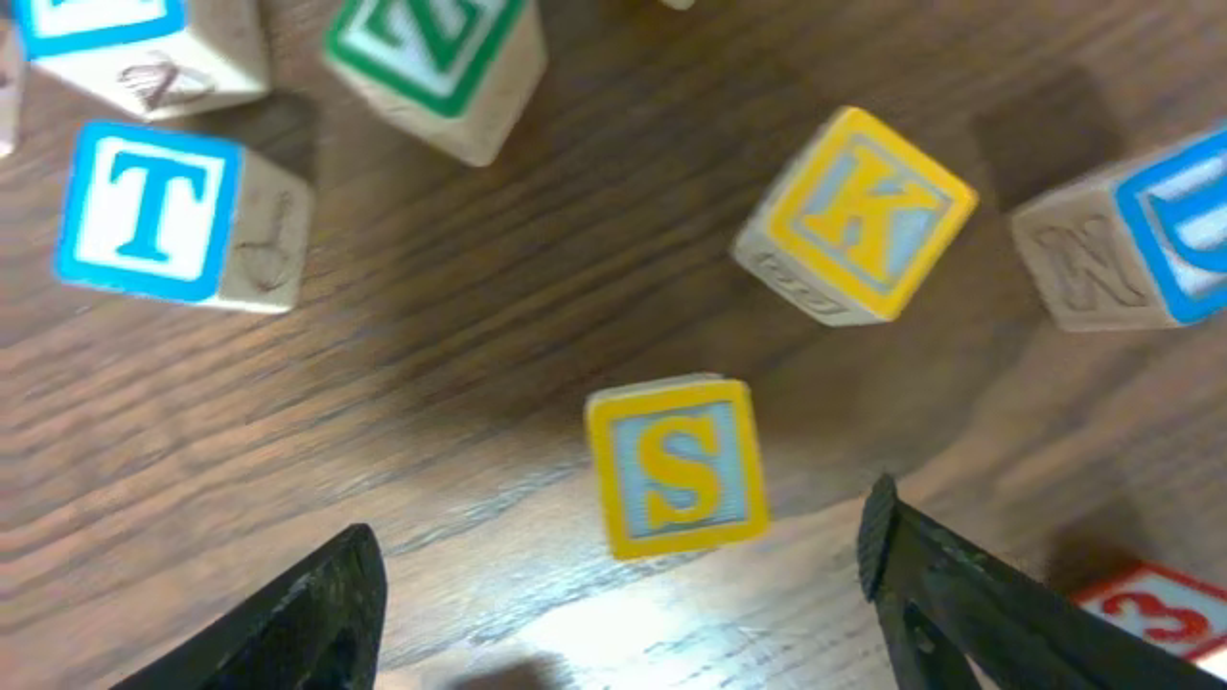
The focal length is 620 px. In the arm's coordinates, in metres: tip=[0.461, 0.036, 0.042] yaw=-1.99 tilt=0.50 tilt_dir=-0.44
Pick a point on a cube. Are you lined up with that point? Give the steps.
Cube: at (671, 424)
Where the gripper would land: (605, 540)
Offset right in the image ≈ 0.011 m
Offset up in the image ≈ 0.021 m
Image right, in the arm's axes = (cos(yaw), sin(yaw)) = (cos(-1.99), sin(-1.99)) = (-0.407, -0.913)
Image up, in the arm's axes = (-sin(yaw), cos(yaw)) = (0.913, -0.407)
Move = offset right · image right + offset up · image up = 0.011 · (-0.407, -0.913) + 0.021 · (0.913, -0.407) = (0.015, -0.019) m
Target = tip + move = (0.461, 0.036) + (0.015, -0.019) = (0.476, 0.017) m
Length of the move = √(0.015² + (-0.019)²) = 0.024 m
Lined up (within 0.02 m)? 0.024 ≥ 0.02, so no
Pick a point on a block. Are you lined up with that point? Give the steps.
Block: at (857, 219)
Where the gripper would land: (605, 540)
Offset right in the image ≈ 0.046 m
Offset up in the image ≈ 0.059 m
Image right, in the arm's axes = (cos(yaw), sin(yaw)) = (cos(-1.99), sin(-1.99)) = (-0.407, -0.913)
Image up, in the arm's axes = (-sin(yaw), cos(yaw)) = (0.913, -0.407)
Move = offset right · image right + offset up · image up = 0.046 · (-0.407, -0.913) + 0.059 · (0.913, -0.407) = (0.035, -0.066) m
Target = tip + move = (0.461, 0.036) + (0.035, -0.066) = (0.496, -0.030) m
Length of the move = √(0.035² + (-0.066)²) = 0.075 m
Lined up (within 0.02 m)? 0.075 ≥ 0.02, so no
